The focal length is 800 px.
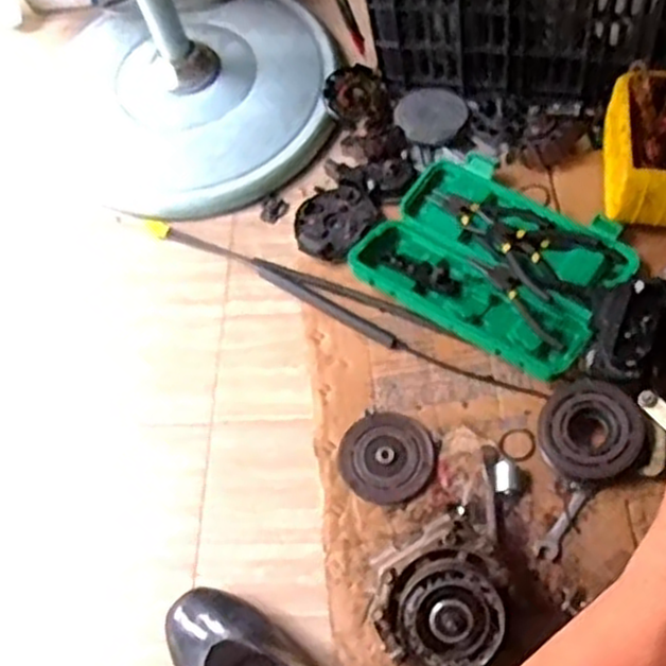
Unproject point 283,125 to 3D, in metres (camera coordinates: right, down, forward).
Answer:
(-0.058, -0.268, 1.123)

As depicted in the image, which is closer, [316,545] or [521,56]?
[316,545]

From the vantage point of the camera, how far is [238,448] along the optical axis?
3.065 ft

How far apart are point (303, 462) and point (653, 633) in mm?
683

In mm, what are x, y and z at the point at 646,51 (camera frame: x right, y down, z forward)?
(389, -345, 990)

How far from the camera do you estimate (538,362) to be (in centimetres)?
87.0

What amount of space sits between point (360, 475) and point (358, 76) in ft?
1.89

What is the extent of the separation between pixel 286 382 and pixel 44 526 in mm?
365

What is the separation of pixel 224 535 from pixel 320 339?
255 mm

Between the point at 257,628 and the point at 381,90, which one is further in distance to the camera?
the point at 381,90

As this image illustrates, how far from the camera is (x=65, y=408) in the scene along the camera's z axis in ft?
3.57

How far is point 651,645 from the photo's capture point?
23.9 centimetres

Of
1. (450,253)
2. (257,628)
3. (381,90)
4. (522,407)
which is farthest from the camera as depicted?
(381,90)

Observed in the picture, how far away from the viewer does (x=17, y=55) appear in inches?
53.21

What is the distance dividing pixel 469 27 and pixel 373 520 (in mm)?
628

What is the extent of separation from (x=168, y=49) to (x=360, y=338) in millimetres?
471

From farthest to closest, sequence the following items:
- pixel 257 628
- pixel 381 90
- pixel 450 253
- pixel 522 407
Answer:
pixel 381 90, pixel 450 253, pixel 522 407, pixel 257 628

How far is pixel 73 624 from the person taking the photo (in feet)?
3.11

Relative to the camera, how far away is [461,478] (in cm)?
86.5

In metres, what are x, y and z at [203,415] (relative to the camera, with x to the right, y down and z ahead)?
(-0.151, 0.101, 0.976)

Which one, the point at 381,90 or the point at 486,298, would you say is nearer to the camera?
the point at 486,298

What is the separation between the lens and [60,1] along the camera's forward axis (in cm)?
134.1

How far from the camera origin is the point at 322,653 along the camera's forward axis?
2.635 ft
